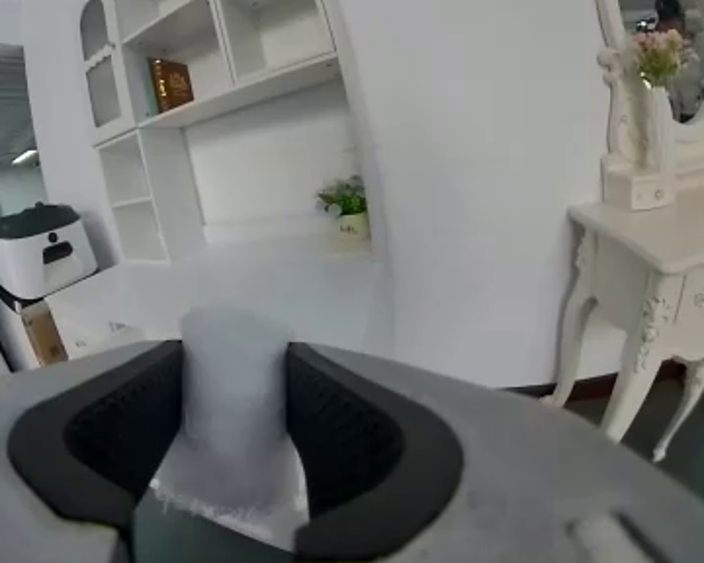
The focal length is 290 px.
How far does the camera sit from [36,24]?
643mm

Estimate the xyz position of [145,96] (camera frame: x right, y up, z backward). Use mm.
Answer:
(-670, 615, -695)

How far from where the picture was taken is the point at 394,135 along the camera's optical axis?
85.0 centimetres

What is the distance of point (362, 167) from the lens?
0.679 meters

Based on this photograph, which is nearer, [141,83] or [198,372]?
[198,372]

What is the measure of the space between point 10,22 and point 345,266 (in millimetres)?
2701

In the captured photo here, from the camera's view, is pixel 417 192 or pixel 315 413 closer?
pixel 315 413

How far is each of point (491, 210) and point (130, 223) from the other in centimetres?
132.1

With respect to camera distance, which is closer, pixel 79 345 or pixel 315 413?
pixel 315 413

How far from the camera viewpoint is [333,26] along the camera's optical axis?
0.533 metres

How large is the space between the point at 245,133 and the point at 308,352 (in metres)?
1.011

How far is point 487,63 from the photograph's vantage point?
2.379 ft

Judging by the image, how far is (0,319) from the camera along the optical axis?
0.781m

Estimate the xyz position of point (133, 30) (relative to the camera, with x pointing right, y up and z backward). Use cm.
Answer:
(-70.2, 86.3, -58.4)

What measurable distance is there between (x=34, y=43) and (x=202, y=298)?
83.71 inches

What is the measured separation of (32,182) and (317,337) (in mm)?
7274

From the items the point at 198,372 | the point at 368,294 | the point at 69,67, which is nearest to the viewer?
the point at 198,372

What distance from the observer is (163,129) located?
0.807 meters

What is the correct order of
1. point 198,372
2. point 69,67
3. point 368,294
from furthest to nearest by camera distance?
point 69,67 → point 368,294 → point 198,372

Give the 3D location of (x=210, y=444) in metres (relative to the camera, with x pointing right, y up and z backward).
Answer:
(-0.049, -0.067, -0.106)

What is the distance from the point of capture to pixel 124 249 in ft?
3.080

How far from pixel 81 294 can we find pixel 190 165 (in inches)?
25.33

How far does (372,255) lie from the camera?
791 millimetres
